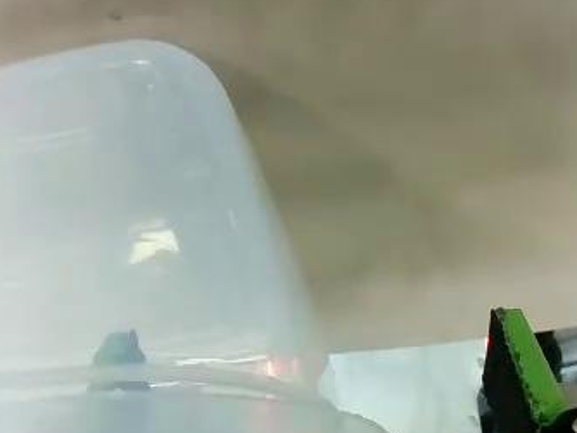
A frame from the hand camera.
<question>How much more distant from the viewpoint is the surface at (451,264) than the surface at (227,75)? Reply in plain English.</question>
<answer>Taking the surface at (227,75) as the reference, the surface at (451,264) is farther away by 0.068 meters.</answer>
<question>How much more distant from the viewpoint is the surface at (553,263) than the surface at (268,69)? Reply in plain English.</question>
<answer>Taking the surface at (268,69) as the reference, the surface at (553,263) is farther away by 0.072 meters.</answer>
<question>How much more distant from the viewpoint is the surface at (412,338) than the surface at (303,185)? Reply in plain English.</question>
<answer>Taking the surface at (303,185) as the reference, the surface at (412,338) is farther away by 0.081 meters.</answer>
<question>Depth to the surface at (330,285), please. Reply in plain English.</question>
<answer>The distance between the lens and the surface at (330,285) is 0.207 meters.</answer>
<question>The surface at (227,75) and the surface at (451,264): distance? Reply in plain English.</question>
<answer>Between the surface at (227,75) and the surface at (451,264), the distance is 0.107 meters.</answer>
